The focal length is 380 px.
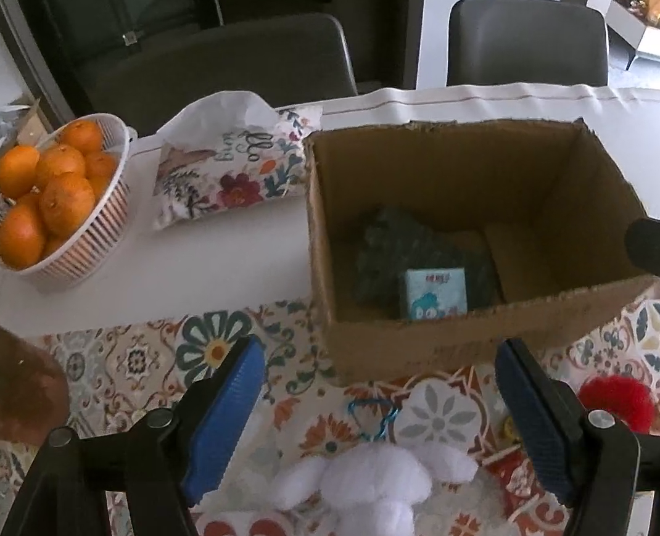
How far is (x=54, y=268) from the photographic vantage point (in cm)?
35.3

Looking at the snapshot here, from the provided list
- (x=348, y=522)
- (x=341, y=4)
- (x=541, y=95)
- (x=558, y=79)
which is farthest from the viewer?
(x=341, y=4)

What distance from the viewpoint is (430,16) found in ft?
3.698

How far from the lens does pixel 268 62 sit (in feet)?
1.536

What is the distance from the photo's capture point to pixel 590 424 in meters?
0.064

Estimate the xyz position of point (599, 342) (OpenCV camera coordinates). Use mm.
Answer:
(268, 80, 307)

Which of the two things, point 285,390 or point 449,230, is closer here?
point 285,390

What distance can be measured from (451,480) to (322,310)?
0.575 ft

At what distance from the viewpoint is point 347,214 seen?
0.335 meters

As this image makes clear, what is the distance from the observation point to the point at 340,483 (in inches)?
9.44

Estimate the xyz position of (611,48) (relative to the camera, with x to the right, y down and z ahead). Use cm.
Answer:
(193.3, -154.1, 177.2)

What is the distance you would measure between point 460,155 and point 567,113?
35.8cm

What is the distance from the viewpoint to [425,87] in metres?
1.413

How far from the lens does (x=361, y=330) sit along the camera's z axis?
189 mm

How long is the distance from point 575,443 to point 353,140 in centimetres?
23.9

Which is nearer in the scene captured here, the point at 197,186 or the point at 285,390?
the point at 285,390

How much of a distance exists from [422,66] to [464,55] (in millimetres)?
958

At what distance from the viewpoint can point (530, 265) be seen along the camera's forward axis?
0.343m

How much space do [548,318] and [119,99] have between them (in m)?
0.596

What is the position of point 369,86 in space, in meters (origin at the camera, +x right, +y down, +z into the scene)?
(0.168, -0.854, 1.640)

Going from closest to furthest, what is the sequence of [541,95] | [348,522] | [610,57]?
1. [348,522]
2. [541,95]
3. [610,57]

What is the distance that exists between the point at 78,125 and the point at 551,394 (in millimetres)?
583

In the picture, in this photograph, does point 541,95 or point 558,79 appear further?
point 558,79
